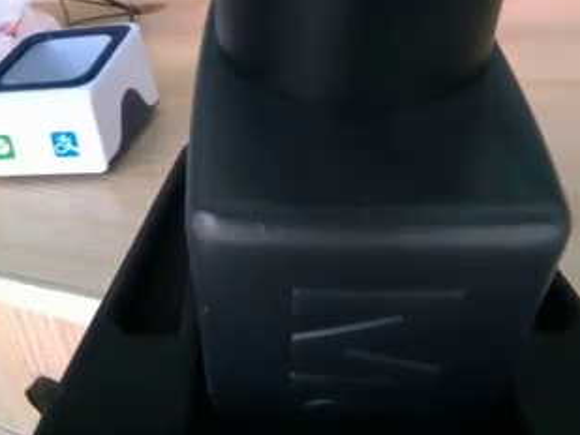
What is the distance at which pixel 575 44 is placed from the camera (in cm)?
47.9

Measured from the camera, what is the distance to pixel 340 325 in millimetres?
68

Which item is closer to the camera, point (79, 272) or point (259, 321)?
point (259, 321)

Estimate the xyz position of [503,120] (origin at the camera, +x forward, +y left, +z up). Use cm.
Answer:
(6.9, -2.4, 1.1)

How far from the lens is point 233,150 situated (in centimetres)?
6.4

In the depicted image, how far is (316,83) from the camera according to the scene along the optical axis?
6.7 centimetres

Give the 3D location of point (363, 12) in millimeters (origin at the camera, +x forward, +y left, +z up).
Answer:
(61, -8, 21)

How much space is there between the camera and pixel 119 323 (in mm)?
82

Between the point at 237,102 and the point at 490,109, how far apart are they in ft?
0.096

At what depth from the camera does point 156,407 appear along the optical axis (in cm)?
7.2

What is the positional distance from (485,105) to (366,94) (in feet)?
0.048

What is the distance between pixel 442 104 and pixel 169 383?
4.6 cm

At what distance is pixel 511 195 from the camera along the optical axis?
6.1 cm

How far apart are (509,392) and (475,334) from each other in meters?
0.015

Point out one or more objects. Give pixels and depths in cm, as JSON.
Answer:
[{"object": "pump bottle", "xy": [365, 192], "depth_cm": 6.1}]

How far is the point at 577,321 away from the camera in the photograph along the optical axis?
0.287 feet

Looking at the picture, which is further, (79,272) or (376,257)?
(79,272)
